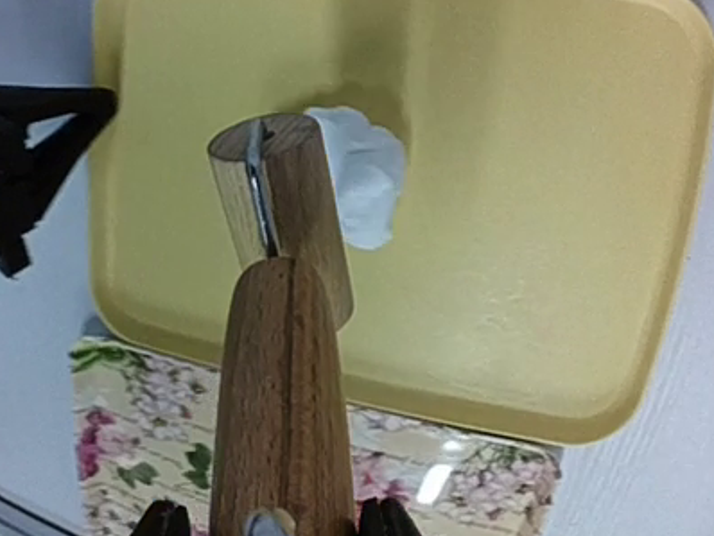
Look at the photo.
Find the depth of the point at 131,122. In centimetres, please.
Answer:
31.3cm.
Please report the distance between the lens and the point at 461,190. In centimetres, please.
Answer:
28.4cm.
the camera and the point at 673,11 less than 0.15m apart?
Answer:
No.
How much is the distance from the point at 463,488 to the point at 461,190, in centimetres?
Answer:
16.5cm.
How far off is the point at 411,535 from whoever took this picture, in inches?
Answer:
3.4in.
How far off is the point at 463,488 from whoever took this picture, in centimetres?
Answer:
32.9cm.
